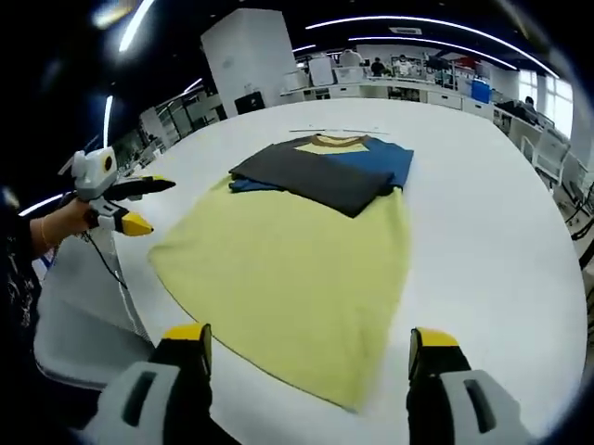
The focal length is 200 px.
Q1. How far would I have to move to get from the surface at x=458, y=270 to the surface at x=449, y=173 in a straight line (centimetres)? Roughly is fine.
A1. 19 cm

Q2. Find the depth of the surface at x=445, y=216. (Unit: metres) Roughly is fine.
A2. 0.19 m

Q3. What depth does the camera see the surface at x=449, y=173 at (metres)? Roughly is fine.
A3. 0.24 m

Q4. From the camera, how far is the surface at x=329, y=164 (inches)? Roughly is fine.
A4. 12 in

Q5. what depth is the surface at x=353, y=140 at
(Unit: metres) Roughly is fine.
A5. 0.37 m

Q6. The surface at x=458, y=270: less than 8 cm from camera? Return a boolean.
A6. false

